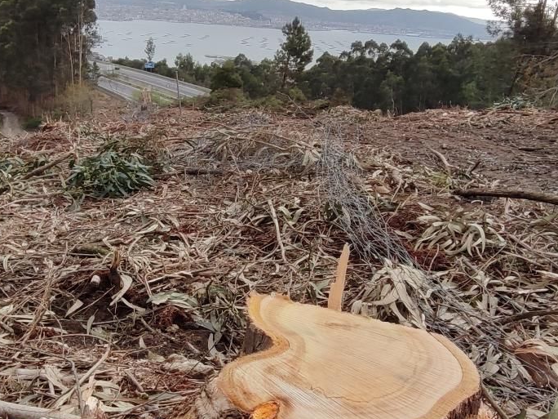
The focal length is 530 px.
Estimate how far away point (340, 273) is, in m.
1.835
